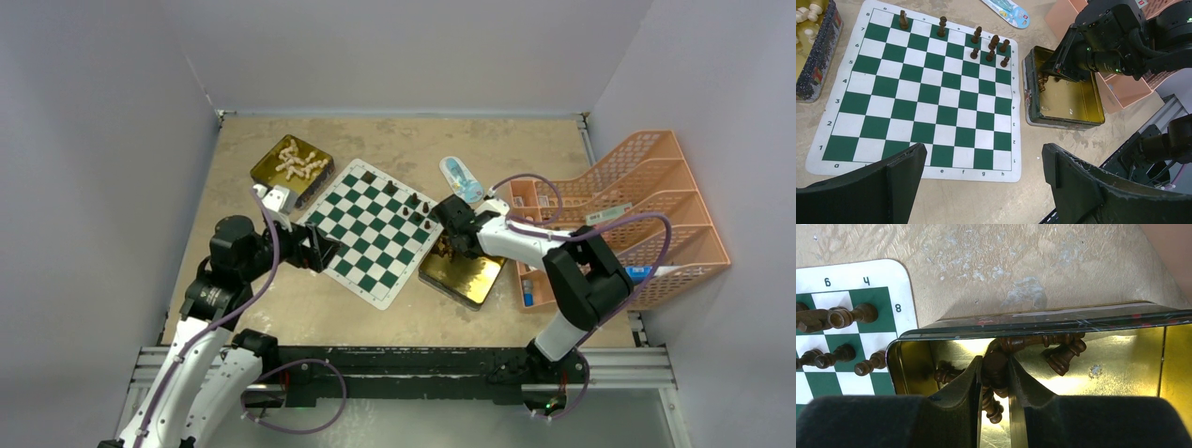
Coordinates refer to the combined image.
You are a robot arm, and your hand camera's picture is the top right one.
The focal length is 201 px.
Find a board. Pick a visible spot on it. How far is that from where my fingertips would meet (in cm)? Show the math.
Where the fingertips would meet: pixel (986, 148), depth ≈ 14.8 cm
Board: pixel (936, 100), depth ≈ 37.4 cm
Forward = object depth - fingertip depth = 37.4 - 14.8 = 22.6 cm
Right of the fingertips ≈ -10.5 cm
Down from the fingertips ≈ -5.1 cm
Distance = √(forward² + right² + down²) = √(22.6² + (-10.5)² + (-5.1)²) = 25.4 cm
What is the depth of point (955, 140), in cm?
36.2
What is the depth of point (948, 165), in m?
0.343
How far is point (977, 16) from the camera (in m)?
0.483
